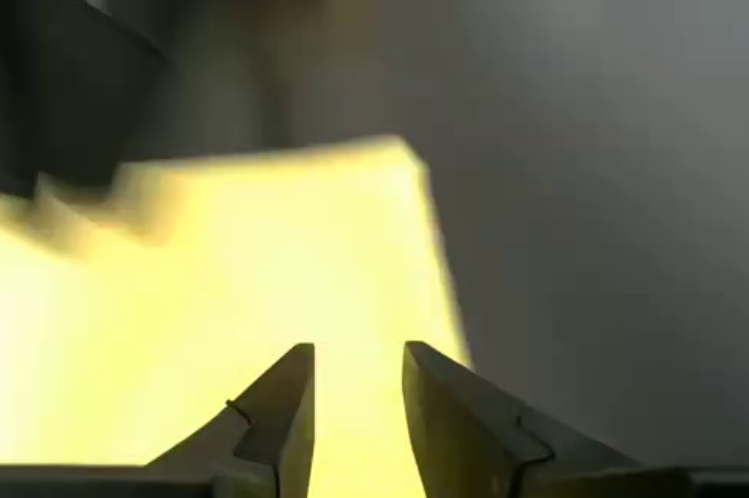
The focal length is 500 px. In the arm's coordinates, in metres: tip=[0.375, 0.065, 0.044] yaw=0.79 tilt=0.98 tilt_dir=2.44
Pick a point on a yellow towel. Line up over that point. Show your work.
Yellow towel: pixel (60, 329)
Where the gripper would land: (362, 441)
Error right in the picture: about -0.107 m
Error up in the picture: about 0.042 m
Picture right, in the arm's axes = (cos(yaw), sin(yaw)) = (cos(0.79), sin(0.79)) = (0.704, 0.710)
Picture up, in the arm's axes = (-sin(yaw), cos(yaw)) = (-0.710, 0.704)
Move = error right * picture right + error up * picture up = -0.107 * (0.704, 0.710) + 0.042 * (-0.710, 0.704) = (-0.105, -0.046) m
Goal = tip + move = (0.375, 0.065) + (-0.105, -0.046) = (0.270, 0.019) m
Distance to move = sqrt((-0.105)^2 + (-0.046)^2) = 0.115 m
Lined up to begin with (within 0.02 m)? 0.115 >= 0.02, so no
